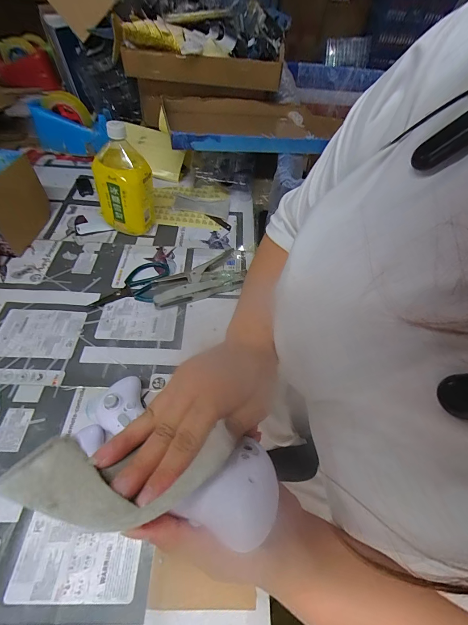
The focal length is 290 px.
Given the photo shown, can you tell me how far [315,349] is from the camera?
0.626ft

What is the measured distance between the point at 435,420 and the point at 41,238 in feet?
2.346

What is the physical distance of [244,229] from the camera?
658mm

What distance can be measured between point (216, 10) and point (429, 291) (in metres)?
0.850

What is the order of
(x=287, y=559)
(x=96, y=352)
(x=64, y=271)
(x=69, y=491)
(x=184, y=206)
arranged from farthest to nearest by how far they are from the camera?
(x=184, y=206) > (x=64, y=271) > (x=96, y=352) > (x=287, y=559) > (x=69, y=491)

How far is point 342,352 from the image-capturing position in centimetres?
17.7

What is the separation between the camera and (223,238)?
0.636m

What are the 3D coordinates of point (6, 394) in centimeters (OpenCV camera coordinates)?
(-32.8, 11.9, 41.4)

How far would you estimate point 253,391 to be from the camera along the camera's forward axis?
184mm

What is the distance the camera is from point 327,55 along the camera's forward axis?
118.7 cm

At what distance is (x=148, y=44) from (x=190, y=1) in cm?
20.9

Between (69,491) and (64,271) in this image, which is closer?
(69,491)

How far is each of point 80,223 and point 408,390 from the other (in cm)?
68.2

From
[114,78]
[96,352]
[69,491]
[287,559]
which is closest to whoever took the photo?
[69,491]

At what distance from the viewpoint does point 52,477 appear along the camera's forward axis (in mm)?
150

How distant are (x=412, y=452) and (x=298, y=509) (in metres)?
0.100

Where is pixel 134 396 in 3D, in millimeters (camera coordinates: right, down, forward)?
(-135, 114, 390)

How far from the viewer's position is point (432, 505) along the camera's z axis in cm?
12.0

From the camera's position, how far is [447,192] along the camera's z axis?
15.0 centimetres

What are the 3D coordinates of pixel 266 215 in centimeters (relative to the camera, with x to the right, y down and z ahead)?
(8.2, -24.3, 71.6)

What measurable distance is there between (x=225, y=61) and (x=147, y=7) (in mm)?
183

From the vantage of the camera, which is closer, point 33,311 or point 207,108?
point 33,311

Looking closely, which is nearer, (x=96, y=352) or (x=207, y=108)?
(x=96, y=352)
